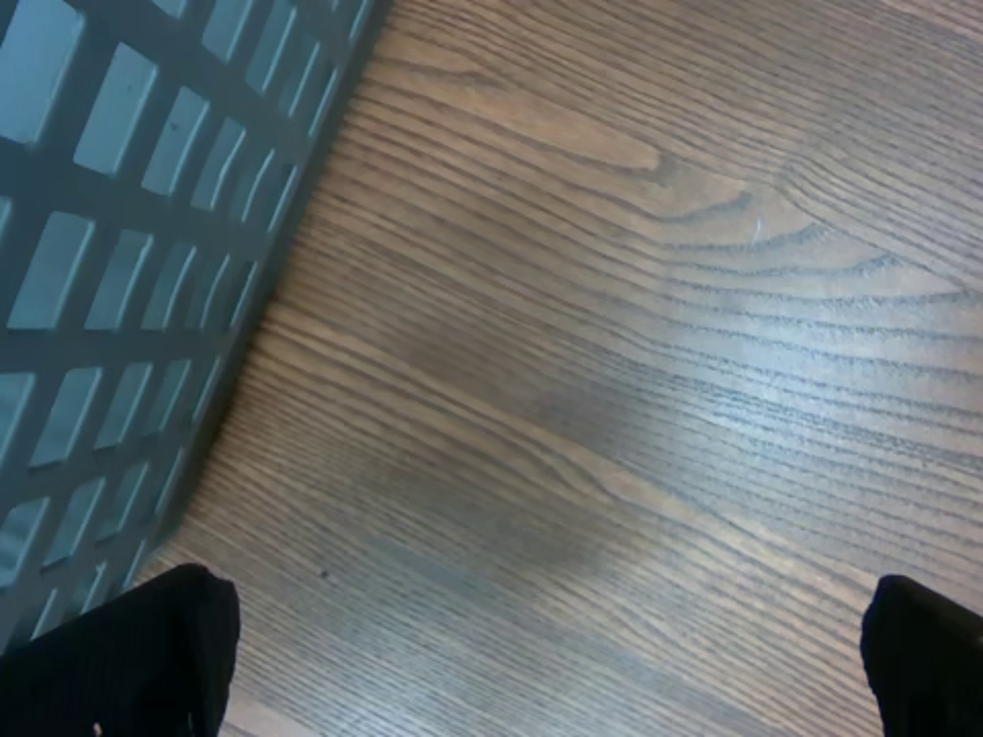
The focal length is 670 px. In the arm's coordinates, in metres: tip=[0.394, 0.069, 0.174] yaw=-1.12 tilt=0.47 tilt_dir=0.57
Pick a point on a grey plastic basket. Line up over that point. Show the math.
Grey plastic basket: pixel (111, 125)
Spot straight below the gripper: (565, 455)
Error right in the image ≈ -0.093 m
Error up in the image ≈ 0.084 m
Image right, in the arm's axes = (cos(yaw), sin(yaw)) = (cos(-1.12), sin(-1.12)) = (0.436, -0.900)
Image up, in the arm's axes = (-sin(yaw), cos(yaw)) = (0.900, 0.436)
Move = error right × image right + error up × image up = -0.093 × (0.436, -0.900) + 0.084 × (0.900, 0.436) = (0.035, 0.120) m
Goal = tip + move = (0.394, 0.069) + (0.035, 0.120) = (0.429, 0.189) m
Length of the move = √(0.035² + 0.120²) = 0.125 m
Lined up before moving (within 0.02 m)? 0.125 ≥ 0.02, so no
